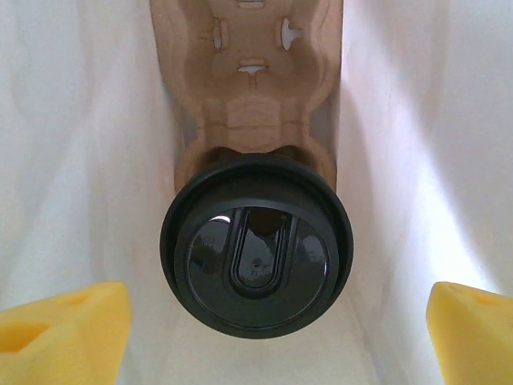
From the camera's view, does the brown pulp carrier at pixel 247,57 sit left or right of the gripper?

Left

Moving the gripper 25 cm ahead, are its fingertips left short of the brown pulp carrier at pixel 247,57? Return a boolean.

False

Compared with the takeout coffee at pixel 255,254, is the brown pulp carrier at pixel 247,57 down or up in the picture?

Up

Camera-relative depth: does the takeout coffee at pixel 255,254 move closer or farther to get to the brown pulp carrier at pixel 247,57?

Farther

